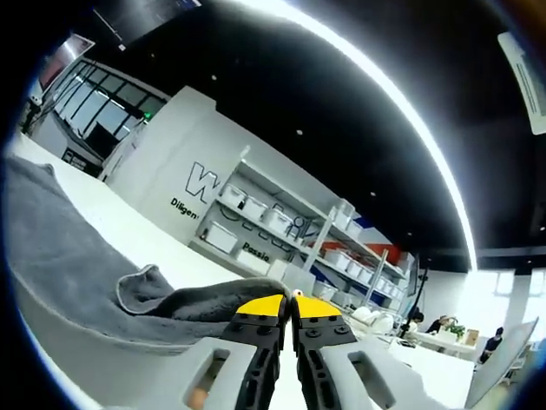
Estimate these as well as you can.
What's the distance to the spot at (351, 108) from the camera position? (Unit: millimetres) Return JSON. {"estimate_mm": 1724}
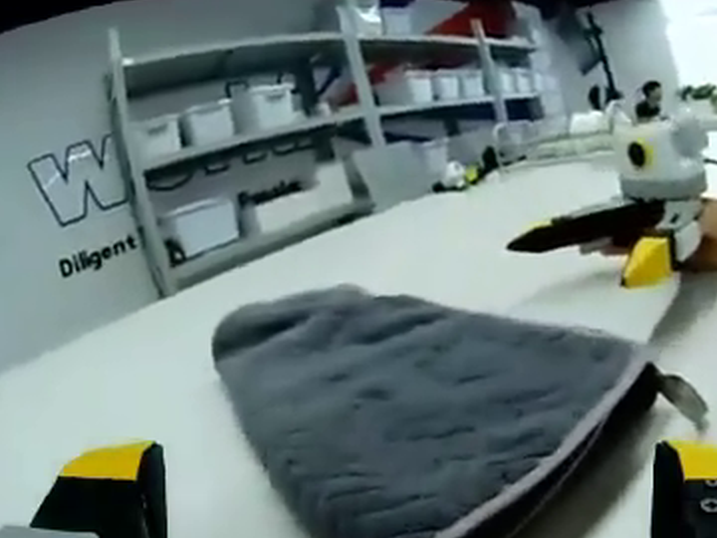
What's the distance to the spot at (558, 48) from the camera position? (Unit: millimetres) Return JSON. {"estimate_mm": 4642}
